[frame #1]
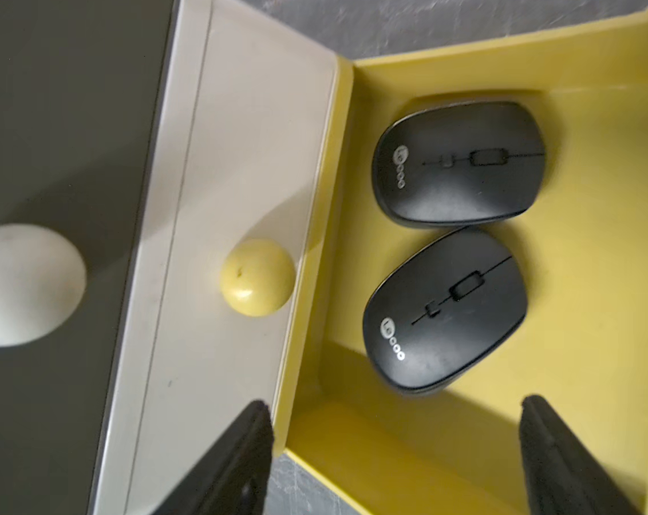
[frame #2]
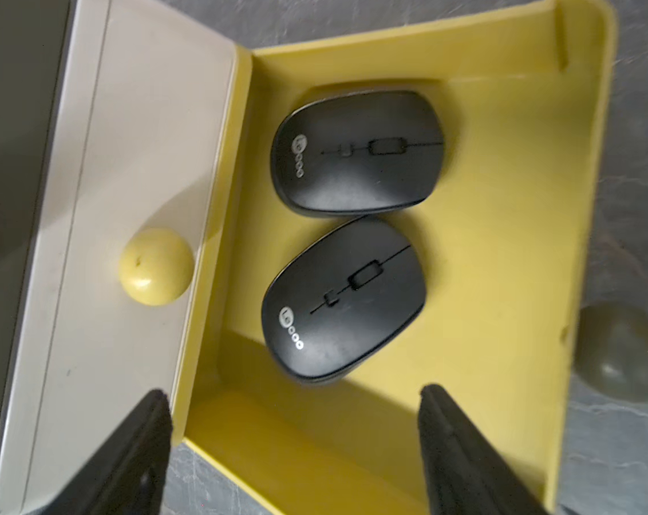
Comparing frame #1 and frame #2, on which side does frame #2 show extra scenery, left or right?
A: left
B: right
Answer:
B: right
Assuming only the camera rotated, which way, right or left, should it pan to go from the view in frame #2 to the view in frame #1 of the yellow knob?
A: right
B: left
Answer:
B: left
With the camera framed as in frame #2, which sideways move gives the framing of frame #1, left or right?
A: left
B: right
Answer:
A: left
